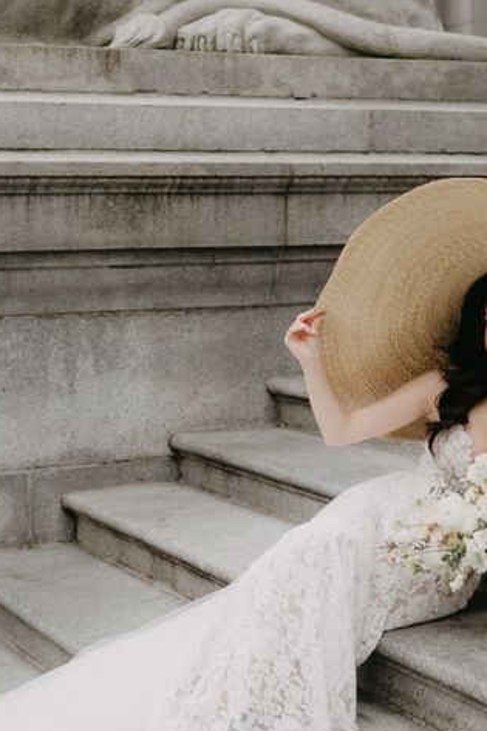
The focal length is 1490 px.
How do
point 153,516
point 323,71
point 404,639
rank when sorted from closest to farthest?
point 404,639 < point 153,516 < point 323,71

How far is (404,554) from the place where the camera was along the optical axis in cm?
395

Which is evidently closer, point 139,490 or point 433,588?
point 433,588

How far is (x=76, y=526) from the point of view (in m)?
6.09

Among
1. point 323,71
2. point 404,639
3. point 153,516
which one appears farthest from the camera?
point 323,71

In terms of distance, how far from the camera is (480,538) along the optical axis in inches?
151

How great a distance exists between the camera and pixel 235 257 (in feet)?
20.7

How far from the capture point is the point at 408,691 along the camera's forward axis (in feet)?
12.9

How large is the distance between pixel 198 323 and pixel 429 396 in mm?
1949

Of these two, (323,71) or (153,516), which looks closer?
(153,516)

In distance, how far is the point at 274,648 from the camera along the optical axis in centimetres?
393

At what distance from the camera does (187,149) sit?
628cm

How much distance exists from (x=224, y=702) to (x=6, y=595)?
5.48 ft

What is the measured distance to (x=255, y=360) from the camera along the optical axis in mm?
6519

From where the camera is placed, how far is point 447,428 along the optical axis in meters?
4.40

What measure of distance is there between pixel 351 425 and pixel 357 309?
0.36 m

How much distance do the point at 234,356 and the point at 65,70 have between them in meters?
1.46

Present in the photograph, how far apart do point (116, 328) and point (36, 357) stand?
37 cm

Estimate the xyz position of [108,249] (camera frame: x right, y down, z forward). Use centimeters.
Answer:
(-54, -47, 598)

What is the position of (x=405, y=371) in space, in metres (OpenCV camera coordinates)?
(0.51, 0.02, 4.68)

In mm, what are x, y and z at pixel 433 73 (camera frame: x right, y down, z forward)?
(952, -1463, 7427)

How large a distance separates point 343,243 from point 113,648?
2.65 meters

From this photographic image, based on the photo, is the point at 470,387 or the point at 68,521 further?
the point at 68,521
